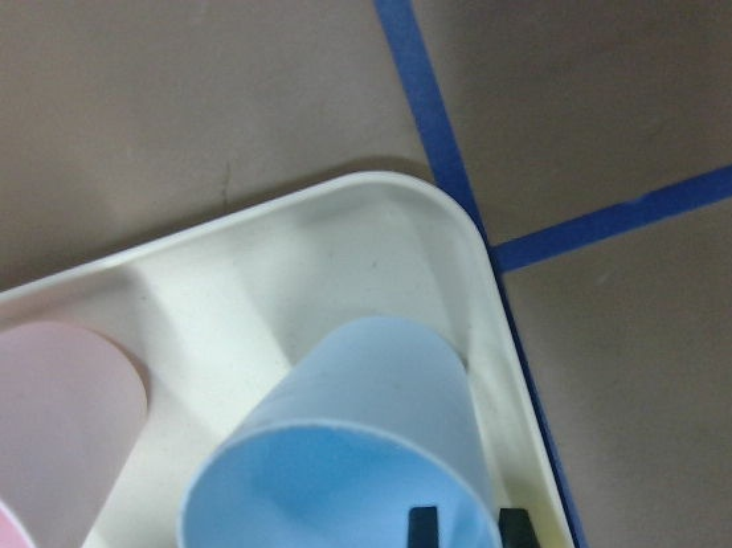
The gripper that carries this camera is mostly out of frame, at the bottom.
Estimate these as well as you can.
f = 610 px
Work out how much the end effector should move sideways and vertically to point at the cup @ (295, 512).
5.0 cm to the left, 0.1 cm up
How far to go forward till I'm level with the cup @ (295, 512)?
Approx. 1.6 cm
